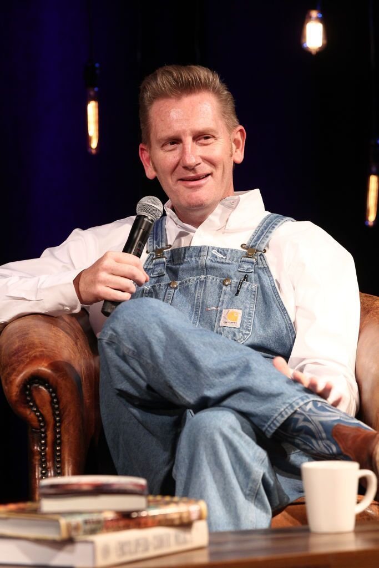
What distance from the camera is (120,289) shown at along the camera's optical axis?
3.87 metres

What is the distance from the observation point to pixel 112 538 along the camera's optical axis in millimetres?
1695

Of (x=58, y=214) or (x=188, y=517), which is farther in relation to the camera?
(x=58, y=214)

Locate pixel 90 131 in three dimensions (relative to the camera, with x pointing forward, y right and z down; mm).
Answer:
(6289, -396, -610)

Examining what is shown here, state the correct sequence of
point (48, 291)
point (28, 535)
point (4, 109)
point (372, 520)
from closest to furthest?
point (28, 535)
point (372, 520)
point (48, 291)
point (4, 109)

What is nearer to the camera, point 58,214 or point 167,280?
point 167,280

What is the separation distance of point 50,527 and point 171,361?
121 cm

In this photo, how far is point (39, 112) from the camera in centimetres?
636

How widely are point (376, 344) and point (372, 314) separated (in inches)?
11.7

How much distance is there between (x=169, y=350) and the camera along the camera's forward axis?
114 inches

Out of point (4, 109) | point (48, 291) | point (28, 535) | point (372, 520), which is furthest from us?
point (4, 109)

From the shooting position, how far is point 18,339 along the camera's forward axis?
12.0 feet

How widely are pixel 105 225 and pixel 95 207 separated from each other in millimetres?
1894

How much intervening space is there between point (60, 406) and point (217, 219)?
3.66 ft

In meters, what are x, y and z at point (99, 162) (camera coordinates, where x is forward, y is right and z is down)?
(6.84, -0.39, -0.53)

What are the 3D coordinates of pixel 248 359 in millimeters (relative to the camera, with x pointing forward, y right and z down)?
(2820, 106, 136)

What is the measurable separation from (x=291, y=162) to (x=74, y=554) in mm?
5866

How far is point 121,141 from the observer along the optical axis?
707 centimetres

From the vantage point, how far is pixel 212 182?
4.48 meters

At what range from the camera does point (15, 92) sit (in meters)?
6.17

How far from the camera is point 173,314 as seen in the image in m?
3.00

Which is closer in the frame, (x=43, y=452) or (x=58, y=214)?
(x=43, y=452)

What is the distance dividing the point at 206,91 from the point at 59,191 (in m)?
2.02
